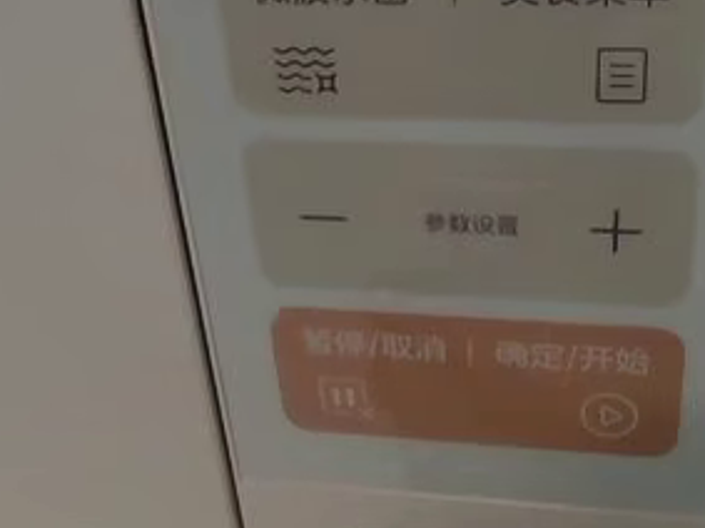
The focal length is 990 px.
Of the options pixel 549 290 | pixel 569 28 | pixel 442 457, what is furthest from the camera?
pixel 442 457

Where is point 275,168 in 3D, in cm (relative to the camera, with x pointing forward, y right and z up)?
(13.2, -1.0, 1.3)

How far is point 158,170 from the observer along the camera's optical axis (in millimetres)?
137

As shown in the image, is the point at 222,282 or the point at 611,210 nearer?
the point at 611,210

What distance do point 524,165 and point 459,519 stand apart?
67mm

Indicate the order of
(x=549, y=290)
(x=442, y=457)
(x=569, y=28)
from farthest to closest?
(x=442, y=457) → (x=549, y=290) → (x=569, y=28)

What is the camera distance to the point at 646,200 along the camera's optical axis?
12.1 centimetres

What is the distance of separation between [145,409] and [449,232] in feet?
0.205

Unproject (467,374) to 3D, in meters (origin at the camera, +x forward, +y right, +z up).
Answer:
(0.143, 0.017, -0.016)

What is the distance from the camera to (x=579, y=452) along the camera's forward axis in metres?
0.146

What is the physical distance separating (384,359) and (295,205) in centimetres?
2.7

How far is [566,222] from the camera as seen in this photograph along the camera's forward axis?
12.6 cm

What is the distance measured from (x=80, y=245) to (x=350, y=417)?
4.8cm

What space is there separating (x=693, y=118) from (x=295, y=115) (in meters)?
0.050

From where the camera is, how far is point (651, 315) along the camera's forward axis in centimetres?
13.0

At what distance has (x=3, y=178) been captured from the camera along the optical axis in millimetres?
145

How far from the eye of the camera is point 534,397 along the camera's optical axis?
14.2cm

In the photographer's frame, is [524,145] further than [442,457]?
No

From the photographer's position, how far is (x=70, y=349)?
160 mm

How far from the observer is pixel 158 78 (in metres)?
0.130

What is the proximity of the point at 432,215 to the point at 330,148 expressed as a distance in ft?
0.053

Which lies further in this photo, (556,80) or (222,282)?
(222,282)

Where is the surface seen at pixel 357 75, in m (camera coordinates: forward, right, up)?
(0.122, 0.001, 0.024)
